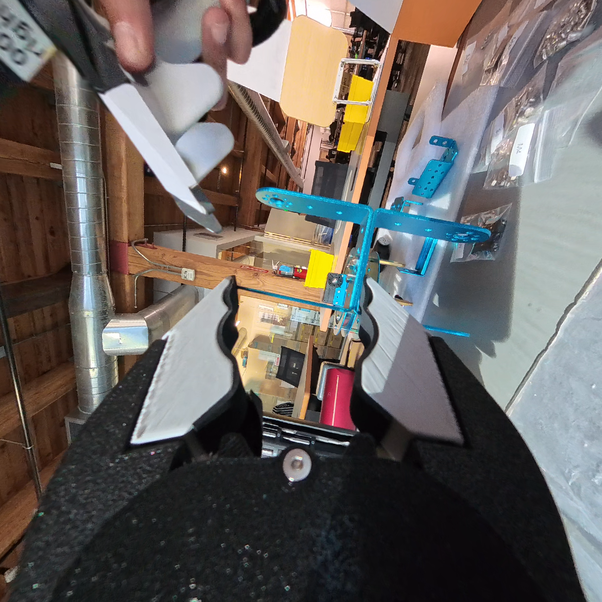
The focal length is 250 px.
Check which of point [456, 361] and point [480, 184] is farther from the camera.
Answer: point [480, 184]
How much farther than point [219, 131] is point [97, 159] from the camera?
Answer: 1921mm
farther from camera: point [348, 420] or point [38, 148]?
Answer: point [38, 148]
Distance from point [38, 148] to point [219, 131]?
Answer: 2900mm
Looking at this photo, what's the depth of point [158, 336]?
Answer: 2878mm
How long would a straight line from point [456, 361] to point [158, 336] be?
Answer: 3285mm
